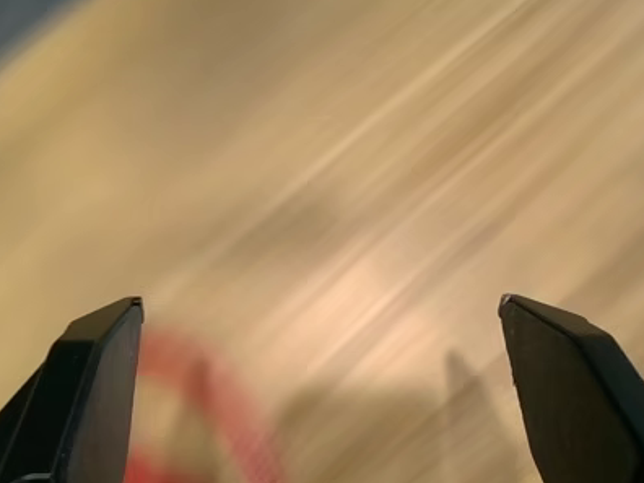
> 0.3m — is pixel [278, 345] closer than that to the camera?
yes
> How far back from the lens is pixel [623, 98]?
roughly 0.207m
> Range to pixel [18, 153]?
roughly 0.222m
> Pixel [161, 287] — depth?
roughly 0.211m
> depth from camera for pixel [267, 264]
roughly 0.209m
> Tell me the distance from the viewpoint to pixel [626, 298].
roughly 0.194m
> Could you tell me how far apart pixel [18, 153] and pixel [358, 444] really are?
roughly 0.152m
